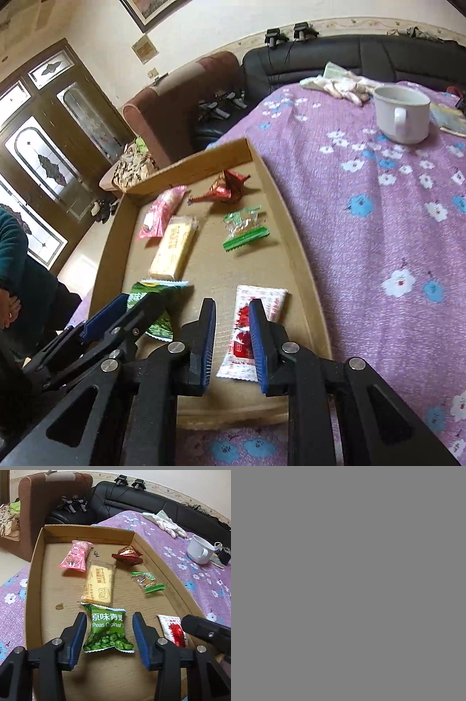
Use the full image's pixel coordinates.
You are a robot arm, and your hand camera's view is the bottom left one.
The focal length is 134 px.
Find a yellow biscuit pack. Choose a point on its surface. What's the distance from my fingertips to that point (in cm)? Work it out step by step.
Where the fingertips would meet: at (109, 615), depth ≈ 13.1 cm
Yellow biscuit pack: at (99, 584), depth ≈ 18.2 cm
Ahead = object depth − fingertip depth = 18.2 − 13.1 = 5.1 cm
Right of the fingertips ≈ -1.5 cm
Down from the fingertips ≈ -2.9 cm
Distance = √(ahead² + right² + down²) = √(5.1² + (-1.5)² + (-2.9)²) = 6.1 cm
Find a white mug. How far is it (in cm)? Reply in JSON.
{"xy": [199, 551], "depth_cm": 31.4}
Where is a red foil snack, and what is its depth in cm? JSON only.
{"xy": [128, 556], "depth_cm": 22.1}
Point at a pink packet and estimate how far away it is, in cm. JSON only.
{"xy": [76, 556], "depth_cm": 20.3}
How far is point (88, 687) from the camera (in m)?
0.098
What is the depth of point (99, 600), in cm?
16.5
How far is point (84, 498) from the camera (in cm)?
133.7
